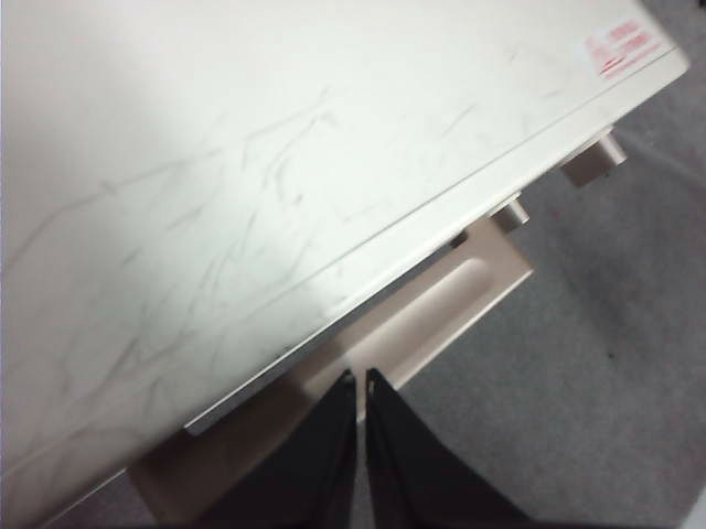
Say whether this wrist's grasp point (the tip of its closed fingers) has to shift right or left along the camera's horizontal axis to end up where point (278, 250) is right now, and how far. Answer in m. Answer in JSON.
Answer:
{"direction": "left", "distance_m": 0.022}

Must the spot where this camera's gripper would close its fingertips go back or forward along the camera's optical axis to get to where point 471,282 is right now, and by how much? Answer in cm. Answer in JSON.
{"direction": "forward", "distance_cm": 3.9}

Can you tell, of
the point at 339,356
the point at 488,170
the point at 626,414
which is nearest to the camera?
the point at 339,356

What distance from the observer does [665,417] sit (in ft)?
1.388

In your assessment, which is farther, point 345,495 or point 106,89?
point 106,89

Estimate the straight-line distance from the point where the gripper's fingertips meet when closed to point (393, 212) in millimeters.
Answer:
51

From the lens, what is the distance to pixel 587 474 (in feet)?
1.241

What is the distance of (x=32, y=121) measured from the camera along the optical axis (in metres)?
0.119

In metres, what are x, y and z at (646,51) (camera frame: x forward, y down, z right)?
(0.217, -0.093, 0.123)

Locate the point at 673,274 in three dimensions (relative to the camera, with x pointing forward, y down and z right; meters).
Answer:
(0.485, 0.010, 0.300)

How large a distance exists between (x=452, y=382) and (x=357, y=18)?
0.881 ft

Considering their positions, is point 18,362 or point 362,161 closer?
point 18,362

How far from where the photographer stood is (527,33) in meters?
0.194

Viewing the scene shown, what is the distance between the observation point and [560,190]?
47.1cm

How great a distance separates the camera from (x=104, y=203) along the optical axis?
118 millimetres

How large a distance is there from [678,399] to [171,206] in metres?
0.466

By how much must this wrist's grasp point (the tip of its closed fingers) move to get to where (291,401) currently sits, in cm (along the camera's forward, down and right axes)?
(0.7, 0.6, -1.9)

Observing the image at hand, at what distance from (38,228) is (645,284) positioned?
1.606 ft

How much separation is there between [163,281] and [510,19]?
16.1cm

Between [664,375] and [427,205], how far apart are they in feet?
1.291

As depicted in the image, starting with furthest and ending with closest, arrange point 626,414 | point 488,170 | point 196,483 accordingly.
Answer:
point 626,414
point 488,170
point 196,483

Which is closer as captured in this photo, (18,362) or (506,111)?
(18,362)

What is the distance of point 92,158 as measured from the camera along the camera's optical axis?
4.75 inches

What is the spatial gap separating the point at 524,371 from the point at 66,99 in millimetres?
354

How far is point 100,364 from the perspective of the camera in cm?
10.7

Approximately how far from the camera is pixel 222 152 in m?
0.133

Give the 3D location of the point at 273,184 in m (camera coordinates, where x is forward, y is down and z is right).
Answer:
(0.135, -0.022, -0.024)
